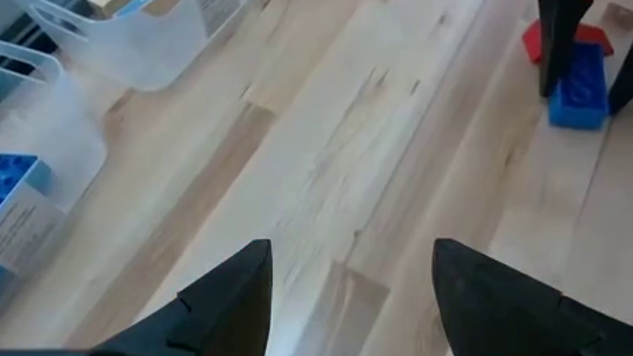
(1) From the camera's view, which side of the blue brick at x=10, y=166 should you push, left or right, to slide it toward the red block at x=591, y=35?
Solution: left
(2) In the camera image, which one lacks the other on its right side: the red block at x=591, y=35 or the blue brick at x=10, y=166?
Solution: the red block
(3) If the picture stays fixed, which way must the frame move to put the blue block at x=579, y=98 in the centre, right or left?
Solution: right
